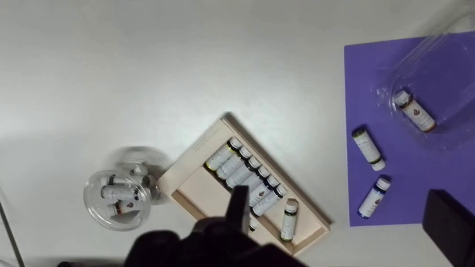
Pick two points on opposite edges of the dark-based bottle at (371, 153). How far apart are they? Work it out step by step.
Physical size ≈ 8.4 cm
Opposite edges: (356, 129), (382, 169)
Apparent size = √((382 − 356)² + (169 − 129)²) = 48 px
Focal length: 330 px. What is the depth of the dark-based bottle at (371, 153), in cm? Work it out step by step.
Distance from the camera = focal length × physical size ÷ apparent size = 330 × 8.4 ÷ 48 = 57.8 cm
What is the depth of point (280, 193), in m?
0.591
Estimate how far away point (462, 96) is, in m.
0.530
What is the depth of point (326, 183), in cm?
60.3
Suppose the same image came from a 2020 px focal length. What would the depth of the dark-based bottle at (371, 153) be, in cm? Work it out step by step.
Distance from the camera = focal length × physical size ÷ apparent size = 2020 × 8.4 ÷ 48 = 353.5 cm
